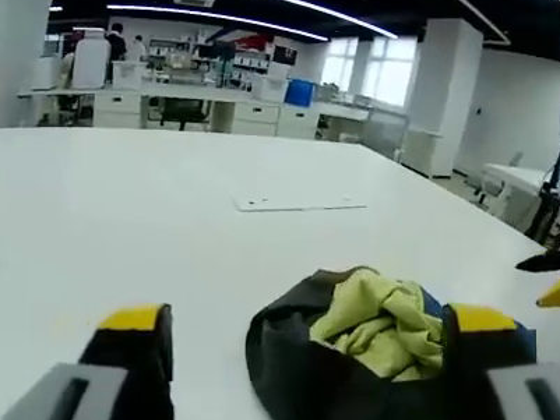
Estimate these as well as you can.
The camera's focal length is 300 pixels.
The direct distance between the broad white table located at column 53, row 219 and the flat pale rectangular template located at column 299, row 203 works out to 48.2 centimetres.
The camera sees the broad white table located at column 53, row 219 at a depth of 38.2 centimetres.
Comparing the surface at column 391, row 210 and the surface at column 370, row 288, the smaller distance from the camera belongs to the surface at column 370, row 288.
The Euclidean distance from the surface at column 529, row 187 to the surface at column 370, row 288 measures 214.1 centimetres.
Of the two, the flat pale rectangular template located at column 299, row 203 and the surface at column 77, row 76, the farther is the surface at column 77, row 76.
The picture puts the surface at column 493, row 274 at a depth of 44.9 centimetres.
